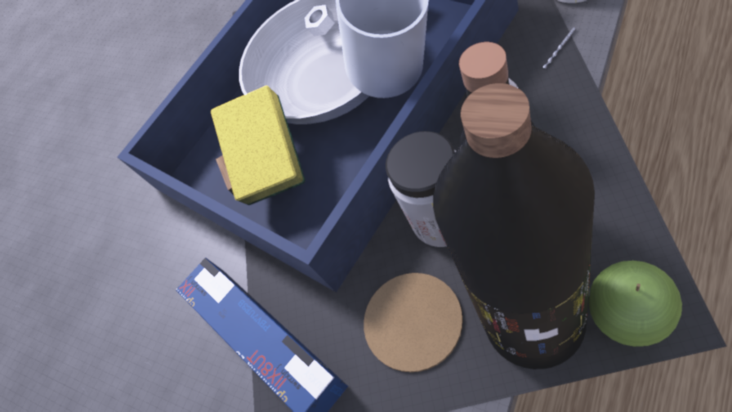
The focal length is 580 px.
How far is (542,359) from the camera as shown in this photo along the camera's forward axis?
46.7 cm

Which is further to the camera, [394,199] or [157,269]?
[157,269]

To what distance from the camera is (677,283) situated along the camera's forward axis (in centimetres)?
49.5

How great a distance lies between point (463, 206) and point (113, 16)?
0.86 meters

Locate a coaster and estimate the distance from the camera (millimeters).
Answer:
(412, 322), 546 millimeters

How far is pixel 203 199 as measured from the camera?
60.2 centimetres

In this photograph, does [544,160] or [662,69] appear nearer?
[544,160]

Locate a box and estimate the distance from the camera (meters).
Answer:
(261, 340), 0.544 meters

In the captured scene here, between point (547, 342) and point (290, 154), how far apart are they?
1.051ft

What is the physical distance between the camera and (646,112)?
1464 mm

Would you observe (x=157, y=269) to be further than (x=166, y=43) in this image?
No

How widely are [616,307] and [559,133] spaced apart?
216 millimetres

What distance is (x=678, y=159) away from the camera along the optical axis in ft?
4.53

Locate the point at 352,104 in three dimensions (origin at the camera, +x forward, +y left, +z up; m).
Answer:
(0.639, 0.015, 0.112)

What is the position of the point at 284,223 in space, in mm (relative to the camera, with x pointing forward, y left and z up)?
(646, 91, -20)

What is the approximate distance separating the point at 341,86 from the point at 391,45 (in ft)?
0.61

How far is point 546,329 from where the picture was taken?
0.40 m

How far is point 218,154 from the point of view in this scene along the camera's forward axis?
28.59 inches

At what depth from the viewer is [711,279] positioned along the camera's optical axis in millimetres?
1235

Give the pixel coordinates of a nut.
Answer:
[319, 20]
